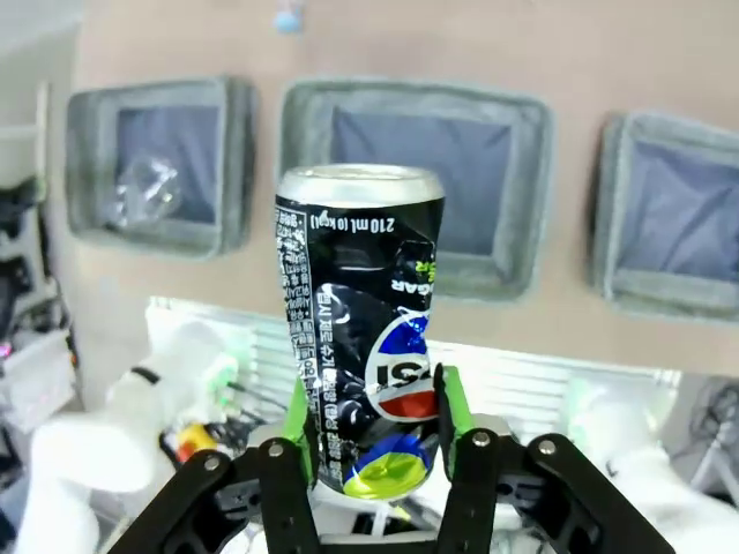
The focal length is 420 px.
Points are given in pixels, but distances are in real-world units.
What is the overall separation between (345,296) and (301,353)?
0.023 metres

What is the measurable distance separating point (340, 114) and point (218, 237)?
7.97 inches

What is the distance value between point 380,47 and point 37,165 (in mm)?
2135

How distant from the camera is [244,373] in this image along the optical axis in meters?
0.799

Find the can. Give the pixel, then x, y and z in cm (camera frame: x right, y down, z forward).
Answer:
(364, 313), at (-0.1, 0.7, 10.9)

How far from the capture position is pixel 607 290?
1.326 ft

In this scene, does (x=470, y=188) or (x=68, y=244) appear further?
(x=68, y=244)

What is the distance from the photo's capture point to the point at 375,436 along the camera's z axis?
0.122 meters

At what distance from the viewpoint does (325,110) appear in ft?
1.527

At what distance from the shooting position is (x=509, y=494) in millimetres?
96

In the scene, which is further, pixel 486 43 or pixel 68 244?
pixel 68 244

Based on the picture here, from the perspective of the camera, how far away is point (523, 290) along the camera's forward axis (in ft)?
1.417

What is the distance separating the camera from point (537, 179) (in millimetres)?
408

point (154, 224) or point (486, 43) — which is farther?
point (154, 224)

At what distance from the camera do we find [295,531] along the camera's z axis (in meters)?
0.080

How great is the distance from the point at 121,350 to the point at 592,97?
218.0 centimetres

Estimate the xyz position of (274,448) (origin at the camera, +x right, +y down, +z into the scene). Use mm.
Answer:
(-25, 43, 105)

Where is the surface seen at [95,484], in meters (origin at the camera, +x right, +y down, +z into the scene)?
(-0.371, 0.270, 0.446)
